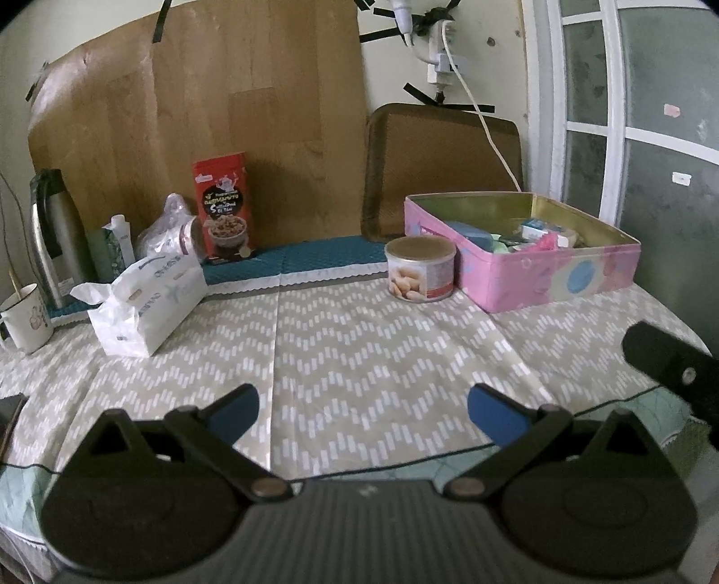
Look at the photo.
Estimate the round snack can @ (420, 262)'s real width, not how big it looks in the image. Roughly 7.4 cm.
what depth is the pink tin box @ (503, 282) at 33.6 cm or so.
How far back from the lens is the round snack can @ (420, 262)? Estimated at 35.5 cm.
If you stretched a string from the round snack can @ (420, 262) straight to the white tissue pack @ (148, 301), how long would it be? ~30.3 cm
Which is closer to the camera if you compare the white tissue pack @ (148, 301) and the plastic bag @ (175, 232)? It looks like the white tissue pack is nearer.
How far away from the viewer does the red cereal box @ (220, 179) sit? 47.4 cm, roughly.
